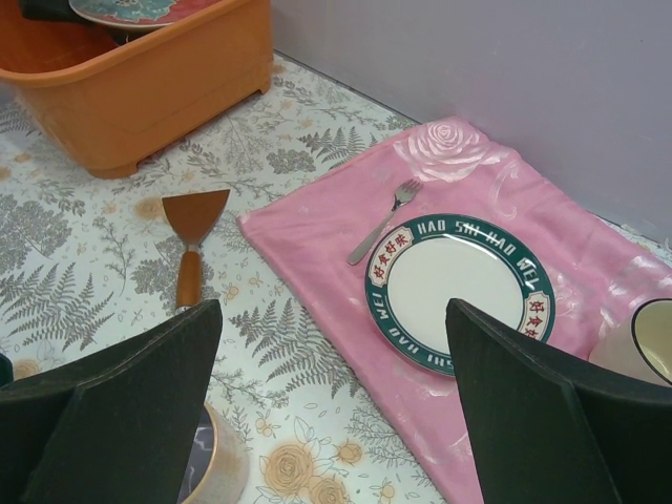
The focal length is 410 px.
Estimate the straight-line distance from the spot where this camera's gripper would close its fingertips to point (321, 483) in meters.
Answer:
0.27

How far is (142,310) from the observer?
1.486 ft

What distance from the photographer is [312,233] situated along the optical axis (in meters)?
0.50

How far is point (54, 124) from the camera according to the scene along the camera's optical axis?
1.563 ft

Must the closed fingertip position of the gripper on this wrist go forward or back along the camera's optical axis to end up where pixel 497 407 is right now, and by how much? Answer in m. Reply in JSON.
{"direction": "back", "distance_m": 0.047}

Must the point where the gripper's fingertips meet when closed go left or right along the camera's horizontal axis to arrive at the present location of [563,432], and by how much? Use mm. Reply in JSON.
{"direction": "right", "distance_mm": 42}

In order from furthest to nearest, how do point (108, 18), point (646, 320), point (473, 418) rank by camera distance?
1. point (108, 18)
2. point (646, 320)
3. point (473, 418)

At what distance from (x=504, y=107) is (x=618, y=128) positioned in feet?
0.45

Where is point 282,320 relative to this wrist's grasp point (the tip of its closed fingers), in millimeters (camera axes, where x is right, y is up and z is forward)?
(-56, -50, 296)

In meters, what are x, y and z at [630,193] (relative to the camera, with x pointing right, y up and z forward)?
(0.363, 0.078, 0.503)

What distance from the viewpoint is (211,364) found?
13.9cm

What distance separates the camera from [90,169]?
0.55 meters

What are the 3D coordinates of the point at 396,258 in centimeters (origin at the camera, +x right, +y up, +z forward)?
(6.9, -0.3, 47.4)

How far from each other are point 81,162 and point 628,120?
667 millimetres

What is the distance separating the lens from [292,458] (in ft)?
1.21

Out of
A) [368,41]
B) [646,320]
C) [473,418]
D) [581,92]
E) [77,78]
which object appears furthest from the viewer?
[368,41]

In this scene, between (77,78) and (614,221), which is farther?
(614,221)

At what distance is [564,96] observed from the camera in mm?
486

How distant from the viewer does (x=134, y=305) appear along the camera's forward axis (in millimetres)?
456

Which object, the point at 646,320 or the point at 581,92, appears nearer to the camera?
the point at 646,320

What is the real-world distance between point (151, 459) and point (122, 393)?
0.077 ft

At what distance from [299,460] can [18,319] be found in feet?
1.13

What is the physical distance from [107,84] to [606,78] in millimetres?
551

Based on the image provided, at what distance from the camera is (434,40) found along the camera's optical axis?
0.55m

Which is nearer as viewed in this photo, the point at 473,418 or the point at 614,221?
the point at 473,418

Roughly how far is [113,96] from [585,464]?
1.800 ft

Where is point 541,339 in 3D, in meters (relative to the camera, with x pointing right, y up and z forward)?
(0.202, -0.082, 0.405)
